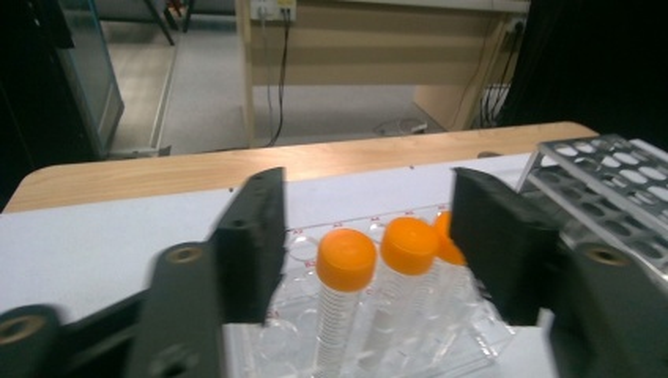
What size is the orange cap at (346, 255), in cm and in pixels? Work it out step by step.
Actual size ≈ 2.1 cm
Endpoints: (346, 229), (346, 290)
Size in the image = 290 - 229 = 61 px
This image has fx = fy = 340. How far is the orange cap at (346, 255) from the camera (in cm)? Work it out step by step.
Depth = focal length × actual size / size in the image = 340 × 2.1 / 61 = 11.7 cm
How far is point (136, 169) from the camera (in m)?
0.370
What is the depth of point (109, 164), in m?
0.373
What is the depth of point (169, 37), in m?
2.926
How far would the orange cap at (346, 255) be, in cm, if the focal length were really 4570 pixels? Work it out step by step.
Depth = focal length × actual size / size in the image = 4570 × 2.1 / 61 = 157.3 cm
